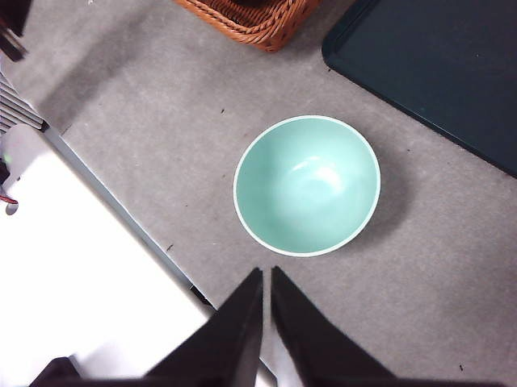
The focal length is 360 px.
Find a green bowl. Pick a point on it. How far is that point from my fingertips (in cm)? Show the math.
Where the fingertips would meet: pixel (267, 279), depth ≈ 12.3 cm
Green bowl: pixel (307, 185), depth ≈ 34.5 cm
Ahead = object depth − fingertip depth = 34.5 − 12.3 = 22.2 cm
Right of the fingertips ≈ 3.9 cm
Down from the fingertips ≈ -3.6 cm
Total distance = √(ahead² + right² + down²) = √(22.2² + 3.9² + (-3.6)²) = 22.8 cm
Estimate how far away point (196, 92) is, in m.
0.421
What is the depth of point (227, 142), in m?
0.390
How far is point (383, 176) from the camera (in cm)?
33.3
